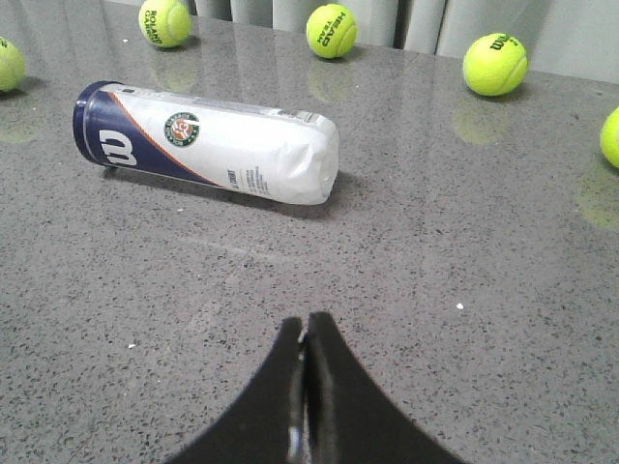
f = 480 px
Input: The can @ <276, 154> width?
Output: 6.6 centimetres.
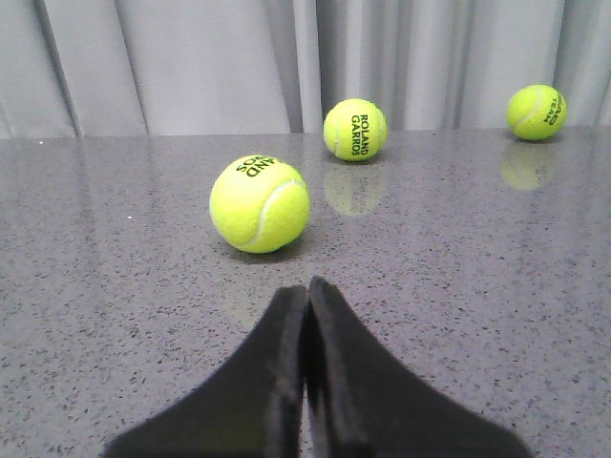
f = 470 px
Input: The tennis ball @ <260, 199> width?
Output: 6.7 centimetres.
